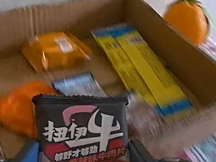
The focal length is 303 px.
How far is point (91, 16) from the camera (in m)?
0.454
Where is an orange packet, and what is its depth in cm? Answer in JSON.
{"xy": [56, 49], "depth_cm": 39.0}
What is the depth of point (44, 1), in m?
0.436
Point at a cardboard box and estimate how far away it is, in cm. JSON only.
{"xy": [177, 41], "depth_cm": 38.0}
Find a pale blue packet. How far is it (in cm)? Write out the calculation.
Position in the image: (76, 83)
Edges: (52, 83), (99, 85)
Apparent span = √((99 − 52)² + (85 − 83)²) = 47 px
Actual span ≈ 5.6 cm
Distance from the camera = focal length × actual span ÷ apparent span = 303 × 5.6 ÷ 47 = 36.1 cm
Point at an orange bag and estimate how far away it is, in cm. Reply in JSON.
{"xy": [16, 112], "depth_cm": 32.1}
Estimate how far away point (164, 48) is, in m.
0.411
